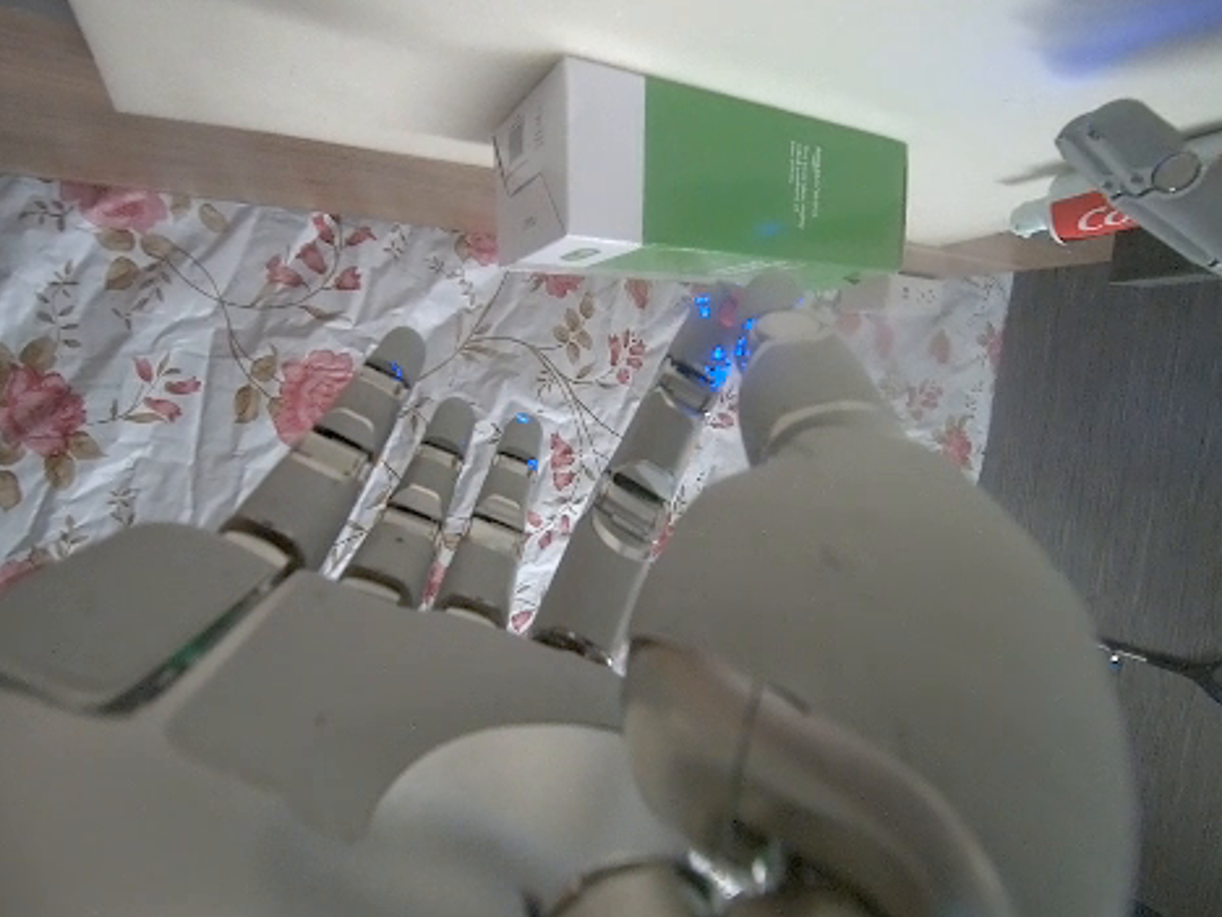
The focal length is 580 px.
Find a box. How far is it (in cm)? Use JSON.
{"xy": [714, 178], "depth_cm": 24.8}
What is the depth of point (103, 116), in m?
0.302
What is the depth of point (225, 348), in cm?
48.5
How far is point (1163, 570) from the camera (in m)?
1.698
